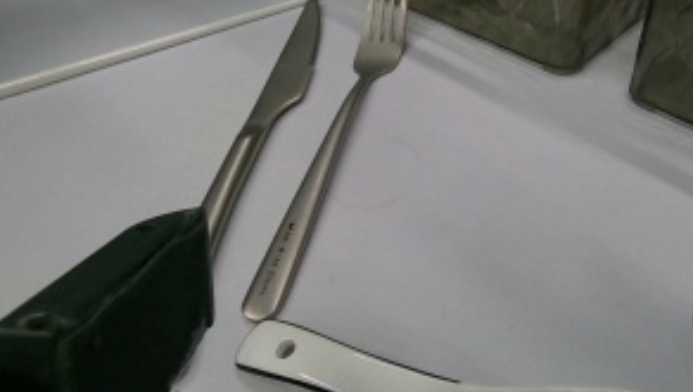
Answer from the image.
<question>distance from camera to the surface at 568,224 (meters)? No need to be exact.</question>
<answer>Roughly 0.17 m.</answer>
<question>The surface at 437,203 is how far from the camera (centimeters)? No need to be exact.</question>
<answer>Roughly 19 cm.</answer>
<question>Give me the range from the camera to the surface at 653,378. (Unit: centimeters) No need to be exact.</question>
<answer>Roughly 13 cm.</answer>
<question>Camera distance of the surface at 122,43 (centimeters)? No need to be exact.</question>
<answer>Roughly 32 cm.</answer>
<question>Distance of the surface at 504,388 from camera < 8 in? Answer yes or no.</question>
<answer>Yes.</answer>
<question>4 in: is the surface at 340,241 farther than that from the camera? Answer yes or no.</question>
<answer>Yes.</answer>
